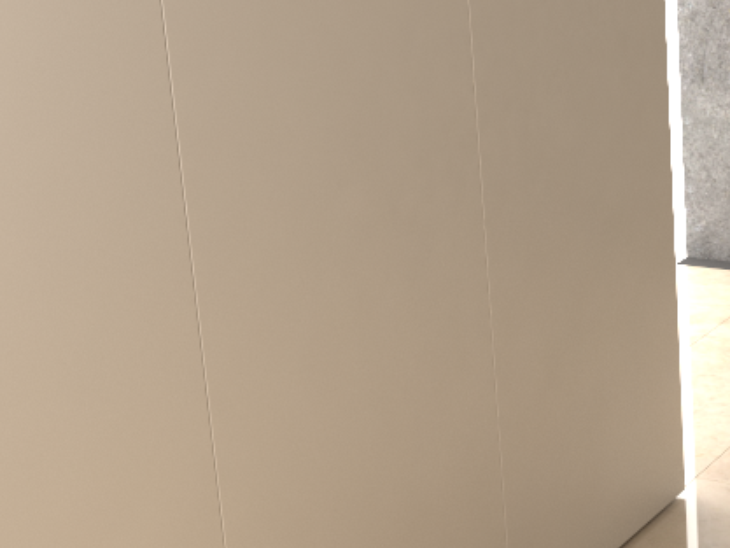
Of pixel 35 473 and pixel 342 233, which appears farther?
pixel 342 233

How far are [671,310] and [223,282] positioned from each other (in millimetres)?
1587

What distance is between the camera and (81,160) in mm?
2078

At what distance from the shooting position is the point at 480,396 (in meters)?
2.99

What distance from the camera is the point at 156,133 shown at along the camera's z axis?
86.3 inches

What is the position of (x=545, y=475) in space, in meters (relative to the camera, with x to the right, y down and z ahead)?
(0.36, 0.41, 3.23)

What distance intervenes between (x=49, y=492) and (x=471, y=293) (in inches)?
42.2

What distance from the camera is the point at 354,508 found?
2687 mm

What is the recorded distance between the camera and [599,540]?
346 cm

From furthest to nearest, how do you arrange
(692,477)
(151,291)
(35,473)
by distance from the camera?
1. (692,477)
2. (151,291)
3. (35,473)

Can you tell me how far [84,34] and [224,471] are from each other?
2.39ft

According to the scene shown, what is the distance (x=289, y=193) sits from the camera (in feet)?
8.05

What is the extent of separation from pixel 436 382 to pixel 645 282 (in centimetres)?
84

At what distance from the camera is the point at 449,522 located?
9.65ft

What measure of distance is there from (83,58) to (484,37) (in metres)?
1.02

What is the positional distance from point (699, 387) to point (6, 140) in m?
2.88

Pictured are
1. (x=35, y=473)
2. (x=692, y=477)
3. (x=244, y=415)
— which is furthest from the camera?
(x=692, y=477)

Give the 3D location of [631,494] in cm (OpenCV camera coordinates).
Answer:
(59, 49, 356)

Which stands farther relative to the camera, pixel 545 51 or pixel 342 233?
pixel 545 51

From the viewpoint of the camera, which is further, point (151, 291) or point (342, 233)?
point (342, 233)

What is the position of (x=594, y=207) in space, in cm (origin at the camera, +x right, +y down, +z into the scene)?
(48, -14, 329)

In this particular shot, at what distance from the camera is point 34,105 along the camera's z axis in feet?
6.56

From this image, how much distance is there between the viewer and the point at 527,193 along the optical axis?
306cm
